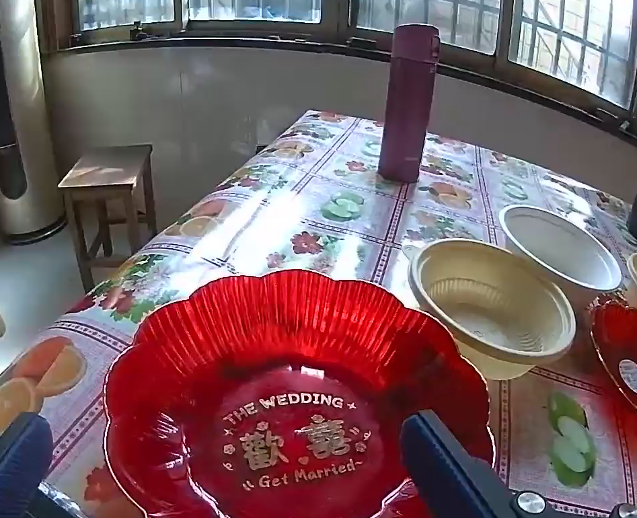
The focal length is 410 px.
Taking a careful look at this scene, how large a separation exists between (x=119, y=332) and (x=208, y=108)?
1.504m

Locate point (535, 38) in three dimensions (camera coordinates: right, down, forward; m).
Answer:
(0.914, -0.870, 1.319)

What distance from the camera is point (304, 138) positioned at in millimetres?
659

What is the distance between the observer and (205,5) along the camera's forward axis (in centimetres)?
147.5

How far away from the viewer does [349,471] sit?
209 mm

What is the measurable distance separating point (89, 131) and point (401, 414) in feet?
6.564

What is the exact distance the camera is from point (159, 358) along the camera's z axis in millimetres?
220

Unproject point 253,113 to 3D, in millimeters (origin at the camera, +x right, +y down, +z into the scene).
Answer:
(-235, -573, 1547)

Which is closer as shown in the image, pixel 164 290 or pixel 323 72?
pixel 164 290

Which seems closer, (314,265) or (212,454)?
(212,454)

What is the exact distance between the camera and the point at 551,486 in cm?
20.9

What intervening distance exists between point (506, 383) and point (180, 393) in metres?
0.236

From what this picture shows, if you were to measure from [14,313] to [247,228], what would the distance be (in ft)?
4.416

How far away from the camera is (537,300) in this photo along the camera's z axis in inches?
12.87

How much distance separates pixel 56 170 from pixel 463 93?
5.941 feet

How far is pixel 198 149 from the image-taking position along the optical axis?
1.682 meters

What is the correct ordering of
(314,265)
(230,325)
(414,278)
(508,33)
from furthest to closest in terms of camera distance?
(508,33)
(314,265)
(414,278)
(230,325)

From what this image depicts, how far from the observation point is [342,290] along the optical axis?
0.919 feet

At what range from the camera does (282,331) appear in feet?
0.911

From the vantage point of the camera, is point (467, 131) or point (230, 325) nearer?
point (230, 325)

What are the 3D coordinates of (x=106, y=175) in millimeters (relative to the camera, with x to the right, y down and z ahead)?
(-667, -284, 1194)

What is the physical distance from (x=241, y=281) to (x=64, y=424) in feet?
0.471

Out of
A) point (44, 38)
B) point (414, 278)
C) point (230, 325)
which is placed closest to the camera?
point (230, 325)
